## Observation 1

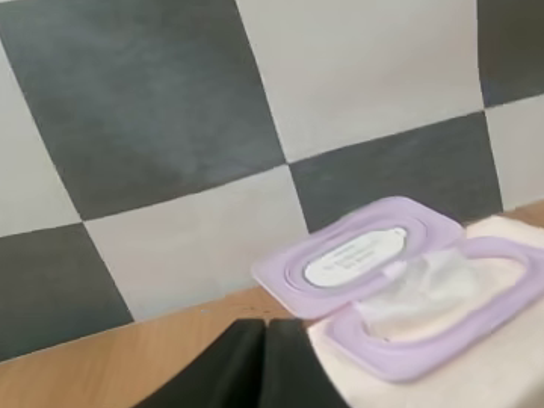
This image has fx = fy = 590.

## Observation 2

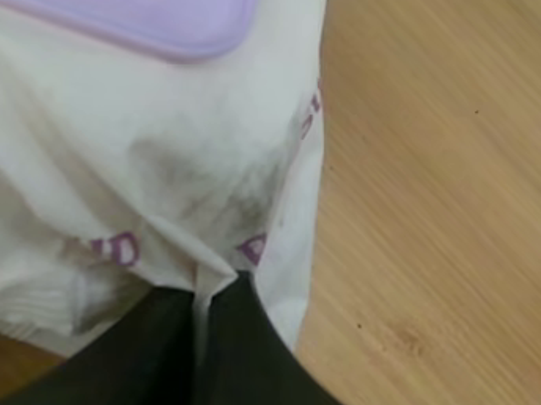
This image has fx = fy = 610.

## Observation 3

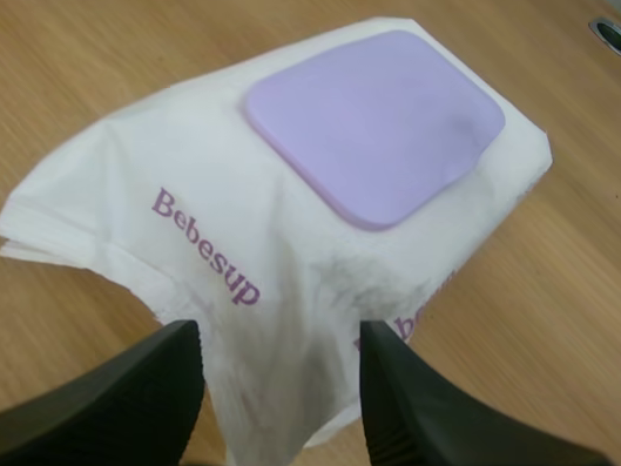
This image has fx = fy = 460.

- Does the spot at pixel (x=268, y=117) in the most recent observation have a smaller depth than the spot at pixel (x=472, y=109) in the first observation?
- yes
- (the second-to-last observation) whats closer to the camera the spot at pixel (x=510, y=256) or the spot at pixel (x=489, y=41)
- the spot at pixel (x=510, y=256)
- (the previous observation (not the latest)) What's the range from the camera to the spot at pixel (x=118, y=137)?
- approximately 11.9 cm
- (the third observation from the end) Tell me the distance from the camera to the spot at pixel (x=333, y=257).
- approximately 32.5 cm
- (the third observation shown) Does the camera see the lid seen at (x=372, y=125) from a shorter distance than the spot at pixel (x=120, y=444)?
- no
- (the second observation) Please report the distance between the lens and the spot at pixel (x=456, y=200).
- approximately 22.4 cm
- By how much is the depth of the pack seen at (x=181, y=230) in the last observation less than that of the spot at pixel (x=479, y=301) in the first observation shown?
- 11.2 cm
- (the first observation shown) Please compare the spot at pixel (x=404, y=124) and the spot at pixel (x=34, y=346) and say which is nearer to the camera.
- the spot at pixel (x=404, y=124)
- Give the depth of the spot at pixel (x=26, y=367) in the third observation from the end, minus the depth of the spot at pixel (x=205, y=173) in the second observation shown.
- 33.6 cm
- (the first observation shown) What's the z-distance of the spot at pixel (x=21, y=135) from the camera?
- approximately 41.8 cm
